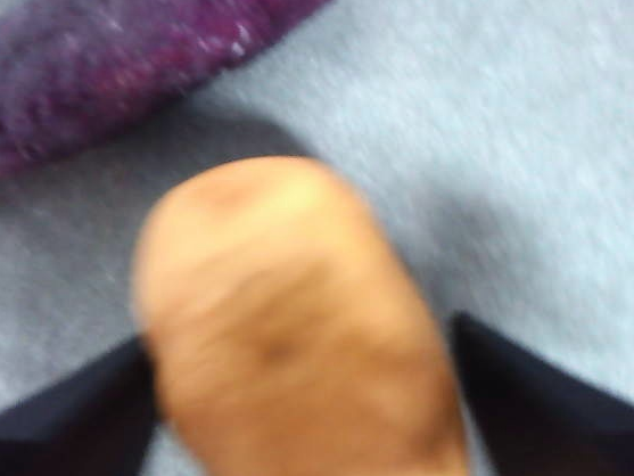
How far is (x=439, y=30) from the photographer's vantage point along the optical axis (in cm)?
13.9

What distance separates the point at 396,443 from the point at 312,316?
2.6 cm

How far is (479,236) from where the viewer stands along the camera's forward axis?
140 millimetres

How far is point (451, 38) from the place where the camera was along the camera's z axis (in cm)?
13.8

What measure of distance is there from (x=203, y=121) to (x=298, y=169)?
56 millimetres

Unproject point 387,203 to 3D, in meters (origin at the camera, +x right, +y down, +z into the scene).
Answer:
(0.020, -0.010, 0.143)

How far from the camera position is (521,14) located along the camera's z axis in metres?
0.136

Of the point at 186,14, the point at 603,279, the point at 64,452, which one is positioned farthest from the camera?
the point at 603,279

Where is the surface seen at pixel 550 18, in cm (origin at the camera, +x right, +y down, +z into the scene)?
(6.1, -5.7, 13.5)

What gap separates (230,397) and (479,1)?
0.117 meters

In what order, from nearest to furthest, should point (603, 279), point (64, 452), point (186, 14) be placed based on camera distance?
point (64, 452), point (186, 14), point (603, 279)

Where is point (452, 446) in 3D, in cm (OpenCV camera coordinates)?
(2.5, 3.8, 9.7)

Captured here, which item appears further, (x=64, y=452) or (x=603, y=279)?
(x=603, y=279)

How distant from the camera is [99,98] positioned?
123mm

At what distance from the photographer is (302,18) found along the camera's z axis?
123mm

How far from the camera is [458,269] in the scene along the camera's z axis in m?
0.141

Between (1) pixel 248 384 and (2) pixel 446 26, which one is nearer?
(1) pixel 248 384

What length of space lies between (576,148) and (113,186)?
0.428 ft

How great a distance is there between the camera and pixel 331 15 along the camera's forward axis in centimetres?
14.3

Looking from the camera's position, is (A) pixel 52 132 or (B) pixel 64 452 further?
(A) pixel 52 132

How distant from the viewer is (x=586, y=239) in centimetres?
13.6

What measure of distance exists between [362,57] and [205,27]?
0.153 ft

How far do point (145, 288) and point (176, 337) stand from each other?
0.047ft
